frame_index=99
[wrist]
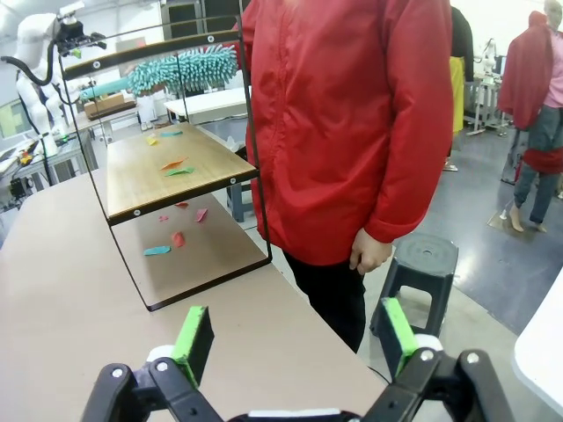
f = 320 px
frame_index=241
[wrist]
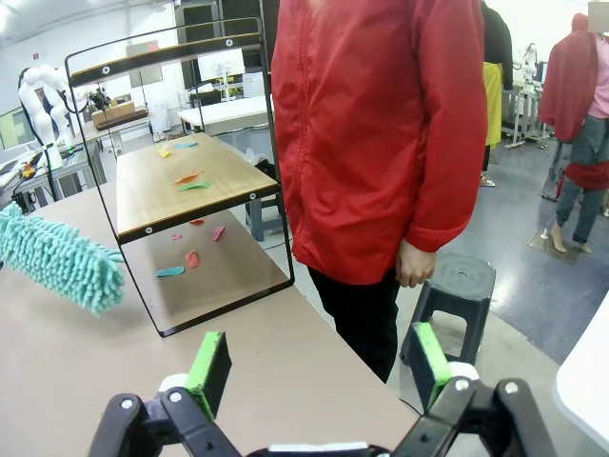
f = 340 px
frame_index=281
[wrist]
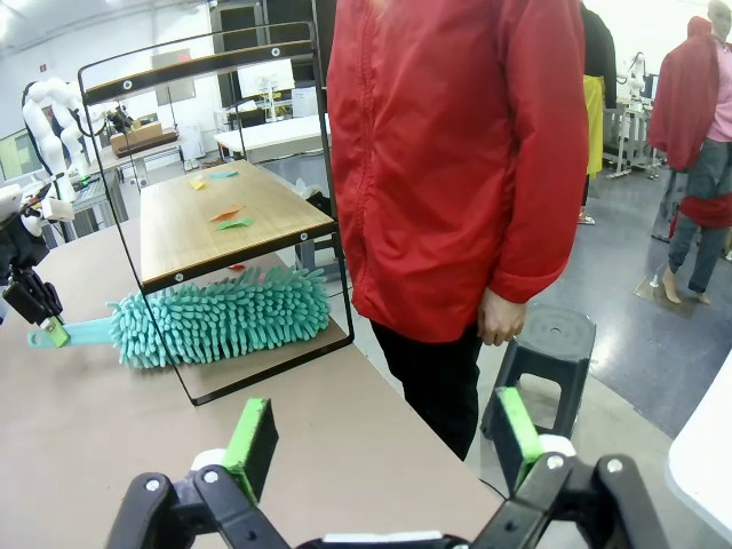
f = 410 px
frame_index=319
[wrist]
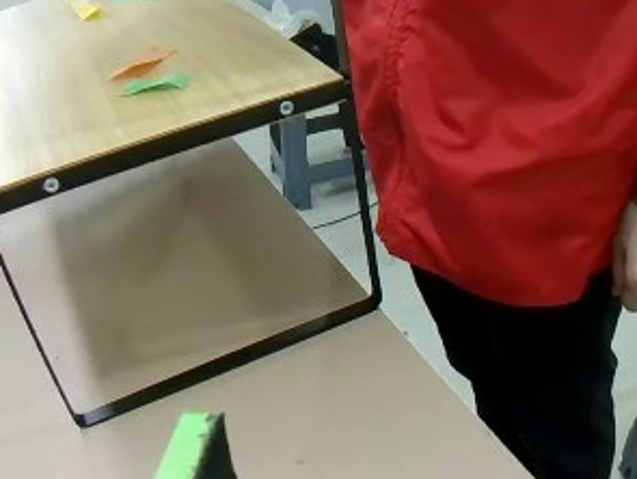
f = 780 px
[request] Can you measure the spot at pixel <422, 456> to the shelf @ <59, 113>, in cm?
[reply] 28
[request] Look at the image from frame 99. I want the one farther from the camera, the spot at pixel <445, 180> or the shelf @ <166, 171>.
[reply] spot at pixel <445, 180>
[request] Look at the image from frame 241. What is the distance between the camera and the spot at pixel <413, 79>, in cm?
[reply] 44
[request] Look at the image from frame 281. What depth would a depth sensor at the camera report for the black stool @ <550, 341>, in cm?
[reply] 114
